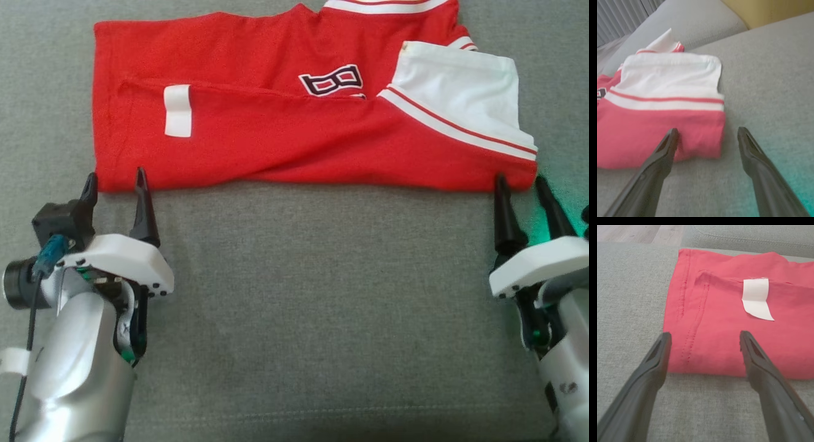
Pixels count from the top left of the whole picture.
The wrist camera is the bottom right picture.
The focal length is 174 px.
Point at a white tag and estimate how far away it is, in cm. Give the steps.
Location: (756, 298)
Edge pixels: (743, 302), (766, 299)
Apparent size = √((766 − 743)² + (302 − 299)²) = 23 px
Actual size ≈ 2.5 cm
Depth = focal length × actual size / apparent size = 174 × 2.5 / 23 = 18.9 cm
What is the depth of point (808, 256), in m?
0.46
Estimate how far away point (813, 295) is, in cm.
17.7
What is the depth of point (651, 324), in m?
0.16
